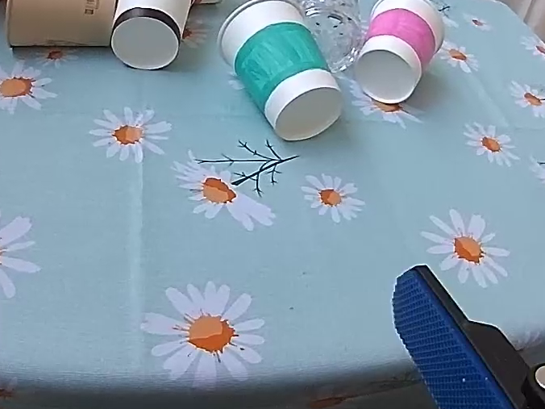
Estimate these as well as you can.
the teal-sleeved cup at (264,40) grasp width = 2.4 inches
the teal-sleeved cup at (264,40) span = 4.4 inches
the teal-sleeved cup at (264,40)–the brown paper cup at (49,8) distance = 6.8 inches
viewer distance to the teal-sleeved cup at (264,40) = 13.9 inches
